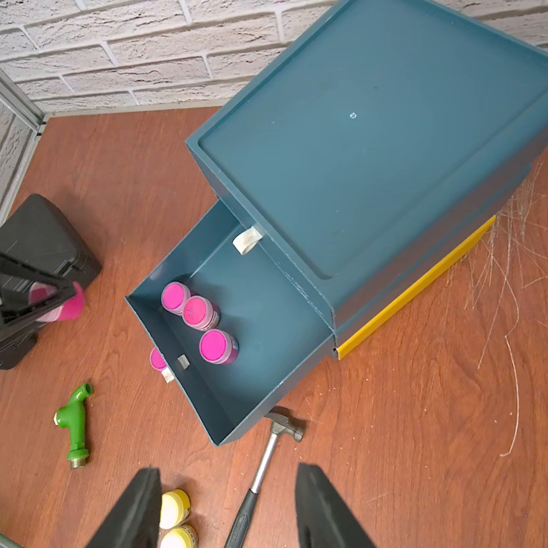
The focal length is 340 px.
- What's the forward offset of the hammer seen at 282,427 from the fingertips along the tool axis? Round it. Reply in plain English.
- To be level with the hammer seen at 282,427, the gripper must still advance 22 centimeters.
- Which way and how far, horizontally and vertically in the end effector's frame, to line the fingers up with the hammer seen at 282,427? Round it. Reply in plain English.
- In the gripper's frame, pointing the fingers straight at the hammer seen at 282,427 calls for a shift of 6 centimeters to the right and 21 centimeters down.
